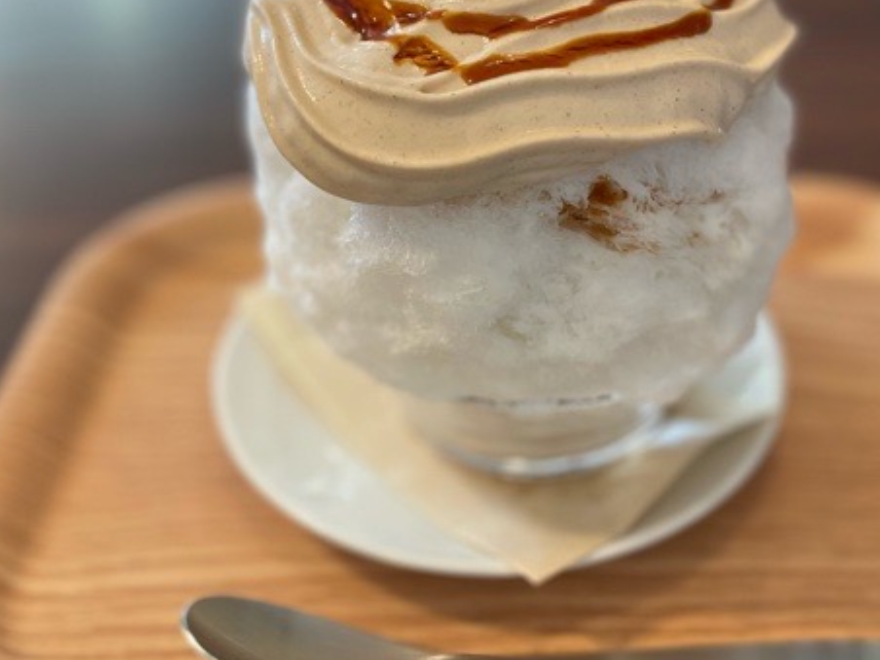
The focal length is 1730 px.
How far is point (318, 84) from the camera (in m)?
0.371
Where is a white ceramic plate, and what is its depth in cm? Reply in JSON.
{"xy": [384, 513], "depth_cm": 42.4}
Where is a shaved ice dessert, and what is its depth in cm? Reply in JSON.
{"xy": [522, 146], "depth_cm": 35.7}
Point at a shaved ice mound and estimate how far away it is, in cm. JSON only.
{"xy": [544, 269], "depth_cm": 37.9}
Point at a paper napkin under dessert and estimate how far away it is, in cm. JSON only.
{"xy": [477, 495], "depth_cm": 42.8}
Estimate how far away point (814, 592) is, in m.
0.418
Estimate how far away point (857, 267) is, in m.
0.541
